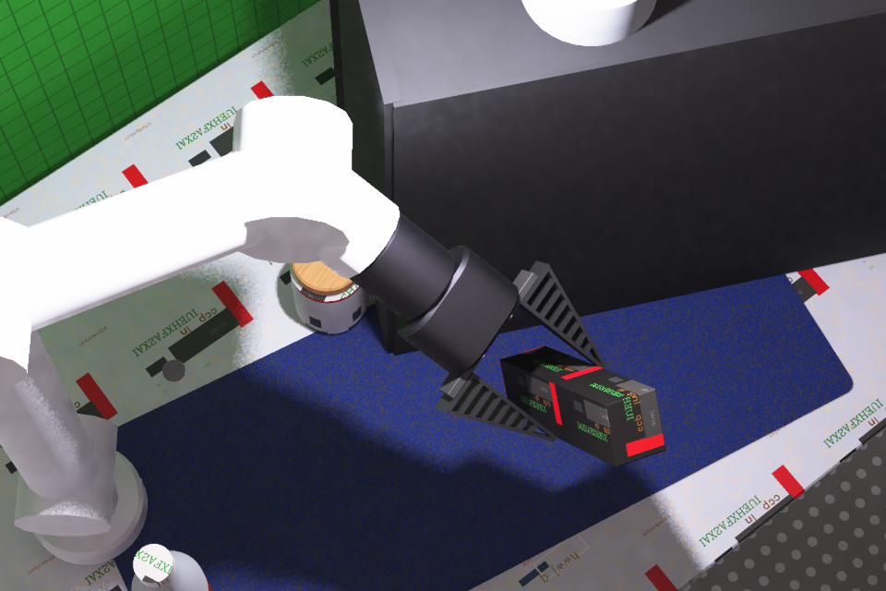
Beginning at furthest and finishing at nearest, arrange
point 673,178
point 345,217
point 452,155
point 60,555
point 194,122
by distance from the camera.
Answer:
1. point 194,122
2. point 60,555
3. point 673,178
4. point 452,155
5. point 345,217

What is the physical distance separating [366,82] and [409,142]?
0.228 feet

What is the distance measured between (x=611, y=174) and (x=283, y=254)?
11.88 inches

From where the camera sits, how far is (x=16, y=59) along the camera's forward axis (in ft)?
5.175

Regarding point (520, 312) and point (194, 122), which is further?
point (194, 122)

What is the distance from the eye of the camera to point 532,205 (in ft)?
4.316

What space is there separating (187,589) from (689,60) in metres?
0.575

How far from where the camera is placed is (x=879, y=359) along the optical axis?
62.73 inches

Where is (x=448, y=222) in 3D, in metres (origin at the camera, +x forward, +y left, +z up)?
(1.308, -0.005, 0.058)

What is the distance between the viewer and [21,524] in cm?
139.1

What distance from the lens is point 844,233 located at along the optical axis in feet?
5.081

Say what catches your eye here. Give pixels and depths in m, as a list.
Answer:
- coin (173, 370): 1.568 m

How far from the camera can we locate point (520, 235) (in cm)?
136.9

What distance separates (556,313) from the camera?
119.0cm

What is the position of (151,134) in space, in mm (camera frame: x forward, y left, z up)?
(1658, 289, 160)

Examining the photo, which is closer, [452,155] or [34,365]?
[34,365]

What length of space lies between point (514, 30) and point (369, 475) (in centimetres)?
54.6

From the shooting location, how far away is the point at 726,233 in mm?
1476
